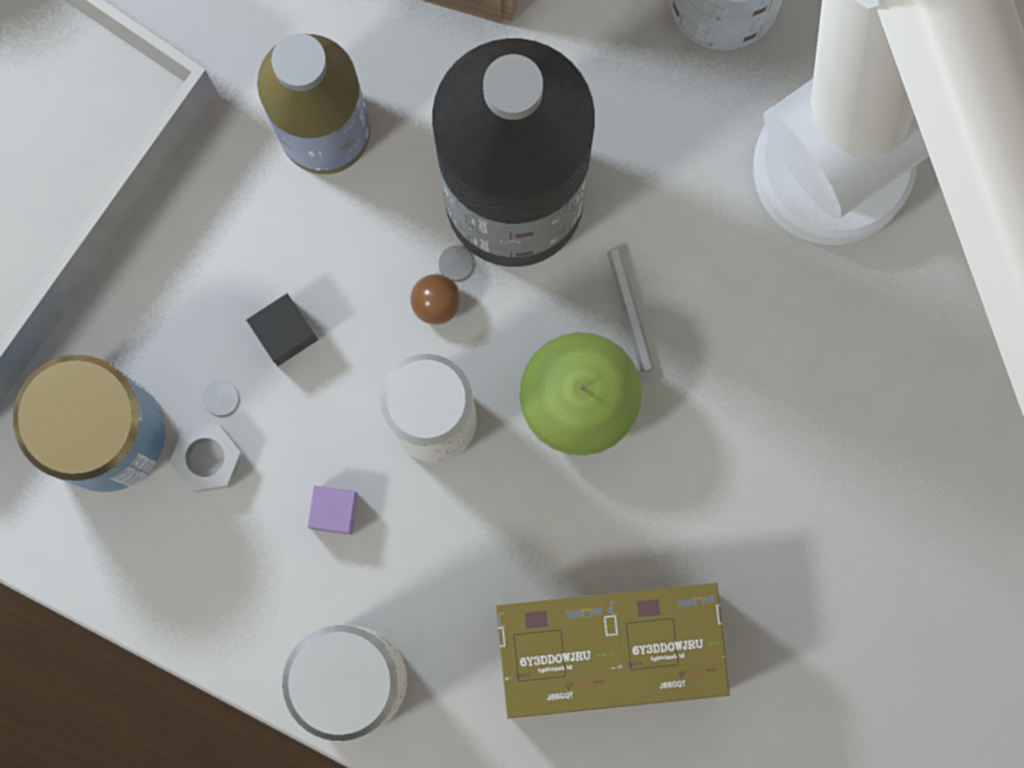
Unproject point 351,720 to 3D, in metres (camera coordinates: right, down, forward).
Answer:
(-0.091, 0.191, 1.357)

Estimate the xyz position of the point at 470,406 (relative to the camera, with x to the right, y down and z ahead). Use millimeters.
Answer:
(-24, 13, 1368)

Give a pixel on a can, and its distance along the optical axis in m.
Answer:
(88, 424), 1.388 m

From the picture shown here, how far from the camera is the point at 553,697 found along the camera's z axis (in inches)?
55.44

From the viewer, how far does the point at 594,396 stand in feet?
4.69

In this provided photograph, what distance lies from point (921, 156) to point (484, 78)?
0.31m

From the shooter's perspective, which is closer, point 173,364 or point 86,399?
point 86,399

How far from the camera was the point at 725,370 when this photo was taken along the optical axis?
59.10 inches

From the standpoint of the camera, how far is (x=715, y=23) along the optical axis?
57.44 inches

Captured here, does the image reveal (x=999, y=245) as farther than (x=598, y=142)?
No

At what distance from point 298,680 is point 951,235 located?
1.644 ft

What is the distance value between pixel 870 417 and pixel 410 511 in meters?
0.29

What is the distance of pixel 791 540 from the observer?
148.9 cm

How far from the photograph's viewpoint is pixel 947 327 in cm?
150.4

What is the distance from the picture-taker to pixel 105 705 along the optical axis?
2.16 metres

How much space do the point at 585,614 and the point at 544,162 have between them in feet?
0.98

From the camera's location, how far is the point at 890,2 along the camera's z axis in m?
1.06
